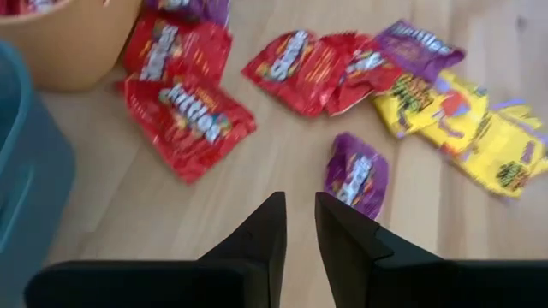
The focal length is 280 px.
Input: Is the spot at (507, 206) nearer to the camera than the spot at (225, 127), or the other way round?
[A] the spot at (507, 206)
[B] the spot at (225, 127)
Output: [B]
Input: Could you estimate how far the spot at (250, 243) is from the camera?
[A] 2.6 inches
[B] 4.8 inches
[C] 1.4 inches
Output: [A]
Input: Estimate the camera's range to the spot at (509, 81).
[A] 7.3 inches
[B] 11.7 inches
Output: [B]
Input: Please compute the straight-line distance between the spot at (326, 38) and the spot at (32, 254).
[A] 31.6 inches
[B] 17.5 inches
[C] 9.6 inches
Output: [C]
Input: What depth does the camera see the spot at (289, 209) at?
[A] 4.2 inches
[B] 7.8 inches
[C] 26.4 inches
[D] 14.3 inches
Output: [B]
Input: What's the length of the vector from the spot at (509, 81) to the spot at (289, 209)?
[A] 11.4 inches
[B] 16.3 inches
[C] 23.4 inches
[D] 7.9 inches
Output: [A]
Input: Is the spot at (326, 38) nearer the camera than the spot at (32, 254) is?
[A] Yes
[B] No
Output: [B]
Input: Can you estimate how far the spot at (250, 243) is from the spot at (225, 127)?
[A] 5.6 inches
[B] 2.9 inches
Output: [A]
